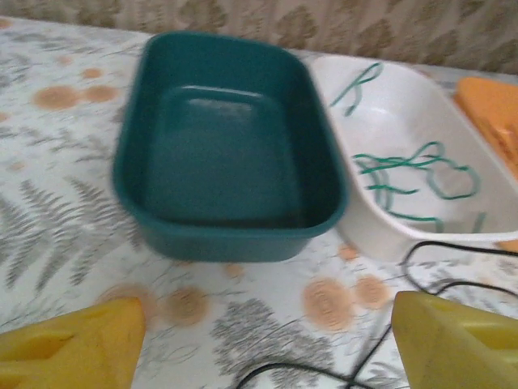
Operator: Side of the white bin at (364, 224) with respect to the end effector: left or right? Reply in plain English.
Robot: To reach the white bin at (364, 224), the hand has to go right.
Operator: distance gripper fingertips→the teal bin at (137, 185)? Reply in plain English.
Robot: Right now, the teal bin at (137, 185) is 7.1 in from the gripper tips.
Operator: Along the approach axis, how far is the white bin at (364, 224) ahead of the jaws? Reply in plain English.
Robot: The remaining forward travel before the fingers are even with the white bin at (364, 224) is 5.5 in.
